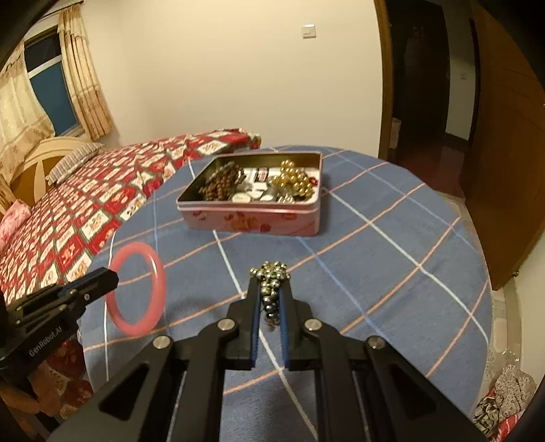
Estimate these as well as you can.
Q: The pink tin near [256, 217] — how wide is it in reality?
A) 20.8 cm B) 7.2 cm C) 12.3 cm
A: A) 20.8 cm
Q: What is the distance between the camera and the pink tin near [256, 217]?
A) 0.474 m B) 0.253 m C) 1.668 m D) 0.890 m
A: B) 0.253 m
